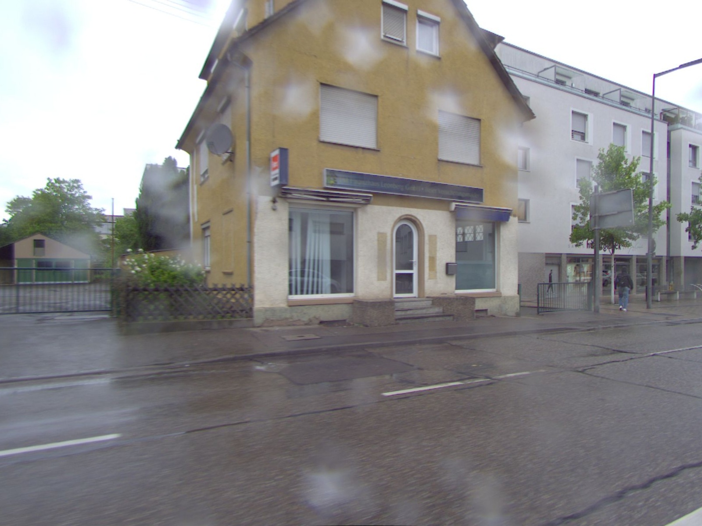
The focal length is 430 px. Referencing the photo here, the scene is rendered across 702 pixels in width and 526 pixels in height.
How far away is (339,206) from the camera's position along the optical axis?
11.6 m

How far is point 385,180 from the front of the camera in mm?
11990

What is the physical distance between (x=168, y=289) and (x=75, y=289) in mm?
3756

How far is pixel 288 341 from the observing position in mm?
10578

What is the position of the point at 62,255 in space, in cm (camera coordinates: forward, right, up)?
(4792, -3107, 74)

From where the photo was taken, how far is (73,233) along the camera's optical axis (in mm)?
63486

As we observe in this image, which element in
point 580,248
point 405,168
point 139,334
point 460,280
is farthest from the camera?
point 580,248

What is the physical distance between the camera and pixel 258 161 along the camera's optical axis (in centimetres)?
1039

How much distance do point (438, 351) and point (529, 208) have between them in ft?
55.7

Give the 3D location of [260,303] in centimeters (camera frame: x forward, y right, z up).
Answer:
(1040, -215, -94)

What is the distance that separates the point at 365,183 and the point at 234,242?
3817 mm

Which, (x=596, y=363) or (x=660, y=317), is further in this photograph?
(x=660, y=317)

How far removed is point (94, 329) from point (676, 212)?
36.1m

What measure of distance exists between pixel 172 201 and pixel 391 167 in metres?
19.0

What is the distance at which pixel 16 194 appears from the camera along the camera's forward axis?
63.0 metres

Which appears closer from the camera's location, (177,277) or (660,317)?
(177,277)

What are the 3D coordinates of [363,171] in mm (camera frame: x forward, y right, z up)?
(11715, 340, 2397)

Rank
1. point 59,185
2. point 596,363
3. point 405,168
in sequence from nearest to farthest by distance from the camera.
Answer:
point 596,363 < point 405,168 < point 59,185

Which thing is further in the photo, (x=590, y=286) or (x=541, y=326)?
(x=590, y=286)

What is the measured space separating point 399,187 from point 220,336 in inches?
246

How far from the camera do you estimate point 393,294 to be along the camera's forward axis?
1248 cm

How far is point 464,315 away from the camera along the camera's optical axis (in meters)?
12.4

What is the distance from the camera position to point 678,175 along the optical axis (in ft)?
114
